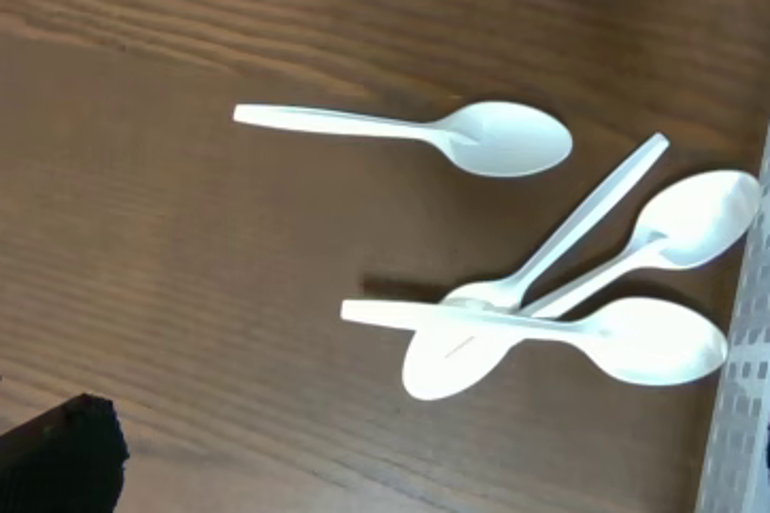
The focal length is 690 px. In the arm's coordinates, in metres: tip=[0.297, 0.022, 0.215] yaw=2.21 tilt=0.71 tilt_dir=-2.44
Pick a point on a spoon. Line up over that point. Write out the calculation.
Spoon: pixel (500, 137)
Going straight down, the gripper lands at: (459, 391)
Gap right in the picture ≈ 0.020 m
Gap up in the picture ≈ 0.117 m
Picture right, in the arm's axes = (cos(yaw), sin(yaw)) = (cos(2.21), sin(2.21)) = (-0.597, 0.803)
Picture up, in the arm's axes = (-sin(yaw), cos(yaw)) = (-0.803, -0.597)
Move = gap right × picture right + gap up × picture up = 0.020 × (-0.597, 0.803) + 0.117 × (-0.803, -0.597) = (-0.106, -0.054) m
Target = tip + move = (0.297, 0.022) + (-0.106, -0.054) = (0.191, -0.032) m
Length of the move = √((-0.106)² + (-0.054)²) = 0.119 m
Lined up before the move (within 0.02 m)? 0.119 ≥ 0.02, so no
